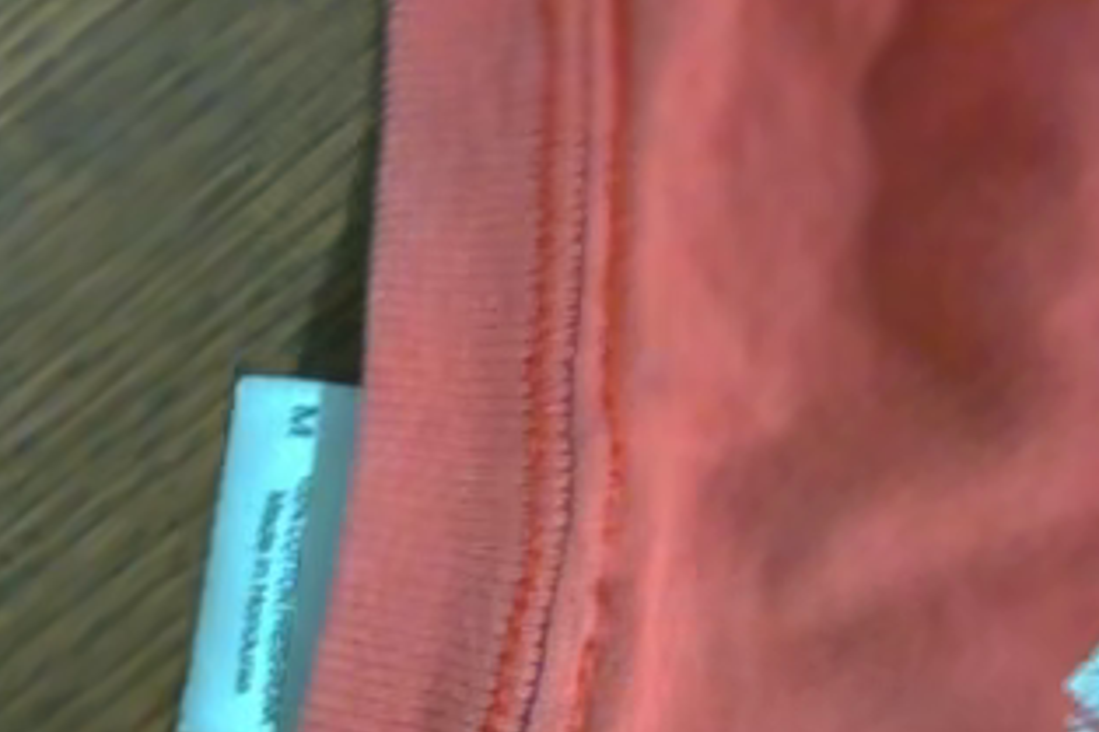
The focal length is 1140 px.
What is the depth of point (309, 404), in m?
0.111
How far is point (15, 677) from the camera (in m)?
0.111
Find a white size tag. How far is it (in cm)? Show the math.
Position in the image: (267, 562)
Opposite edges: (208, 553), (332, 574)
Size in the image = √((332 − 208)² + (574 − 553)²) = 126 px
Physical size ≈ 1.2 cm
Distance from the camera = focal length × physical size ÷ size in the image = 1140 × 1.2 ÷ 126 = 10.9 cm
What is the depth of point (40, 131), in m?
0.116
